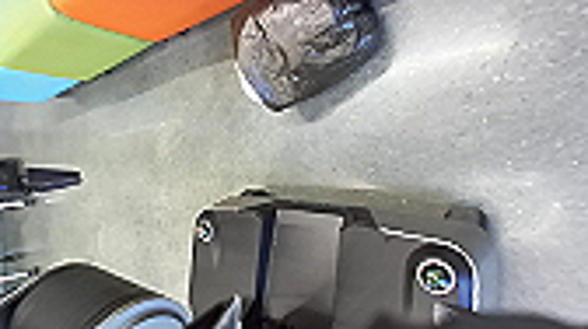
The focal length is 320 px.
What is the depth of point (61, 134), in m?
1.973
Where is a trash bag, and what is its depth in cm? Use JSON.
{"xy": [306, 40], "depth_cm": 73.0}
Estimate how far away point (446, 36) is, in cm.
73.0
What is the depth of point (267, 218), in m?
0.724
